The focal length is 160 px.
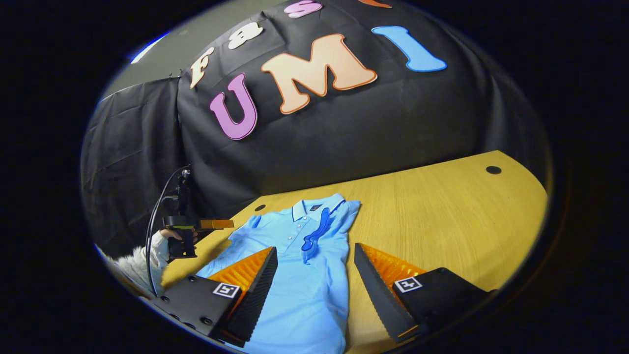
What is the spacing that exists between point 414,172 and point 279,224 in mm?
448

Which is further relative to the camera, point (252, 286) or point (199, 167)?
point (199, 167)

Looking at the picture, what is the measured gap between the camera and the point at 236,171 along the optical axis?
71.7 cm

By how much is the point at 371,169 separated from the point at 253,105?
53.6 centimetres

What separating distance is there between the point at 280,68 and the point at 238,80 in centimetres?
20.9

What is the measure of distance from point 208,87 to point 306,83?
581mm

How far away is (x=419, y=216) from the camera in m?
0.250

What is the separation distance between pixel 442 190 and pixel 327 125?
41.3 centimetres

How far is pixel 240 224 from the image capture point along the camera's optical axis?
49.9cm

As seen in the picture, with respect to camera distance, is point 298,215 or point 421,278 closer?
point 421,278

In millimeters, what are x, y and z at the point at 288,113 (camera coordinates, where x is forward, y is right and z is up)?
(524, -97, 278)

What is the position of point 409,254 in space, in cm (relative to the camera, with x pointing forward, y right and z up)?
(18.3, 14.1, -12.5)

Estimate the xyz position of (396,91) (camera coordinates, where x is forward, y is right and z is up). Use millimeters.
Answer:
(368, 253, 315)

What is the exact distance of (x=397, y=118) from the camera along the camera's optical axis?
410 millimetres

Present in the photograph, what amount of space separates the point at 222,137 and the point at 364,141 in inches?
25.26

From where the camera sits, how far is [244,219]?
1.802ft

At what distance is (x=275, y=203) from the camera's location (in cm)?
61.4

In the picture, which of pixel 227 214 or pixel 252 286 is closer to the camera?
pixel 252 286

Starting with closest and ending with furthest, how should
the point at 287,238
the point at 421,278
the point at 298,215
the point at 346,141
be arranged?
the point at 421,278 → the point at 287,238 → the point at 298,215 → the point at 346,141

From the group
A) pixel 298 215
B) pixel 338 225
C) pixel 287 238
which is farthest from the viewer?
pixel 298 215

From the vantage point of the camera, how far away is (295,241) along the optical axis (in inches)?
12.73

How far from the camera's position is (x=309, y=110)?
0.496 metres

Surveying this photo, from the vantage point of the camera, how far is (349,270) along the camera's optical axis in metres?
0.201
